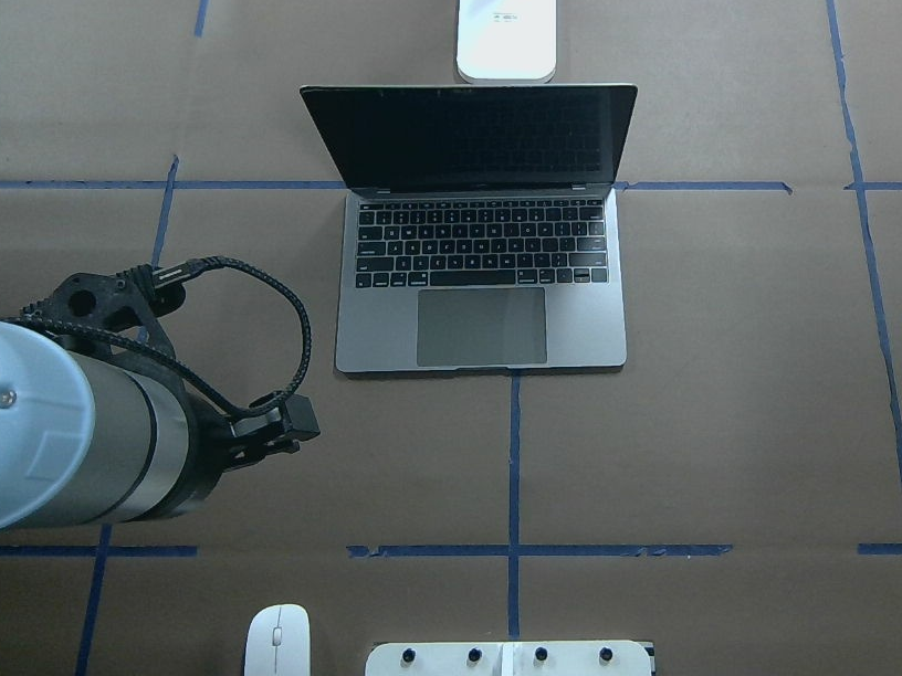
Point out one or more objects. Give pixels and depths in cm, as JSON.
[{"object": "white computer mouse", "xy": [279, 635], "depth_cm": 70.7}, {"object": "white desk lamp", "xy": [506, 9], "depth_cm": 96.0}]
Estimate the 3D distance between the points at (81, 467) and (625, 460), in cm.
57.0
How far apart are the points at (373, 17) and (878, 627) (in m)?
0.886
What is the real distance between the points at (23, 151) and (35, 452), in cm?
79.1
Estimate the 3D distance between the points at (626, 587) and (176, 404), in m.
0.503
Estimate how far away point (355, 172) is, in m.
0.891
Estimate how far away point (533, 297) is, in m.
0.841
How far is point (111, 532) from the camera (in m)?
0.759
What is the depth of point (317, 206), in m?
0.887
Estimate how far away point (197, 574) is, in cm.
74.2
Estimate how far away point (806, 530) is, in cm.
76.5
